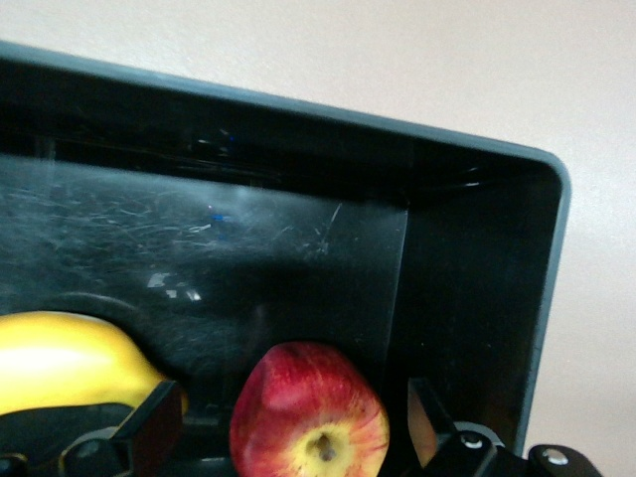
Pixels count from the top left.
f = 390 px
Q: Which way is the banana seen at [61, 358] from the gripper, left or right?
(a) left
(b) right
A: (a)
Q: In the image from the wrist camera, what shift lines the gripper up on the red apple seen at [310, 417]? Answer in cm.
A: right 0.6cm, then down 0.7cm
